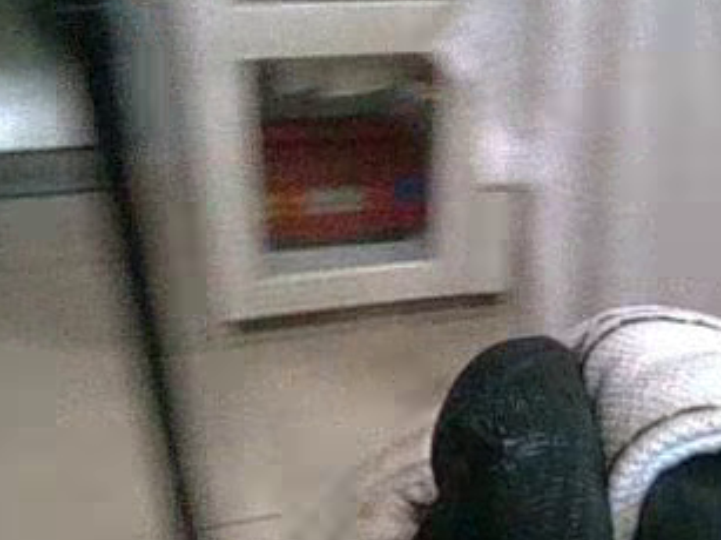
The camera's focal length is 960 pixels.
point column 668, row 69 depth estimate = 52.9 cm
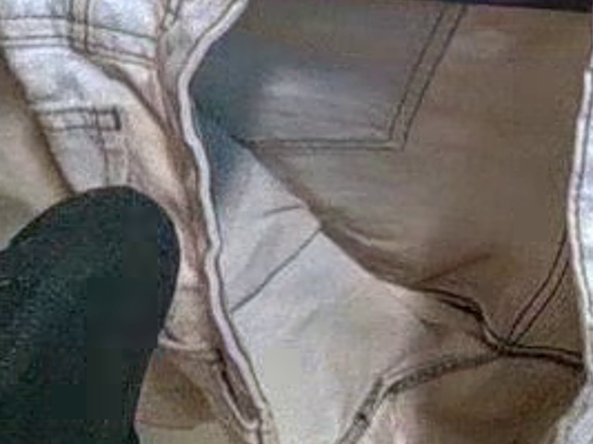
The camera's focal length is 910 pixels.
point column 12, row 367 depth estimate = 6.9 cm
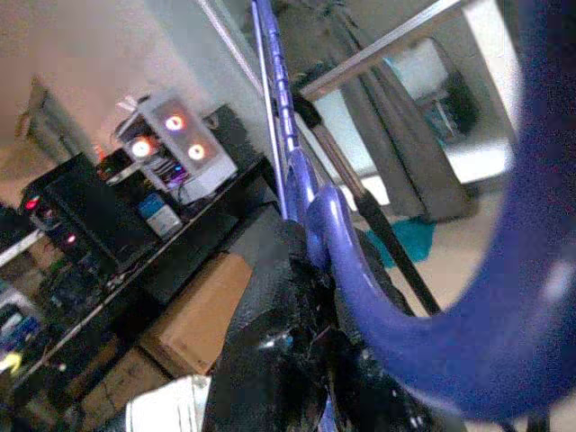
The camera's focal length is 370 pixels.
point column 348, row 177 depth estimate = 58.7 cm
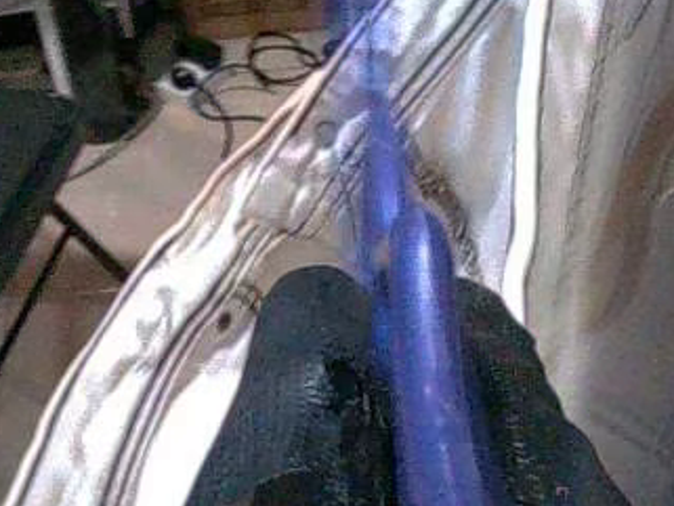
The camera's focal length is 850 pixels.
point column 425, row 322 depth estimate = 6.9 cm
